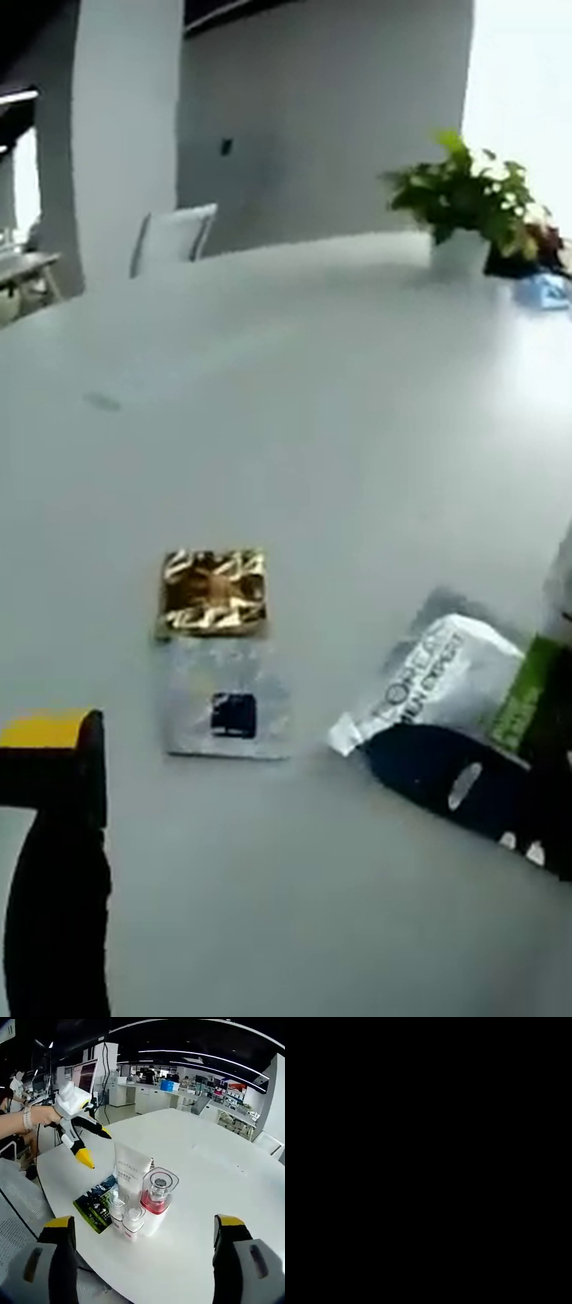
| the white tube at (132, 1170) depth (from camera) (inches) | 6 |
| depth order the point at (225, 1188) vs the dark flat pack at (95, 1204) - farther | point at (225, 1188) |
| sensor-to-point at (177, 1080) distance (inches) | 182 |
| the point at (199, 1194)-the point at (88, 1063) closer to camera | point at (199, 1194) |
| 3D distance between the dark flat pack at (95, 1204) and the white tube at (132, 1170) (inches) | 7 |
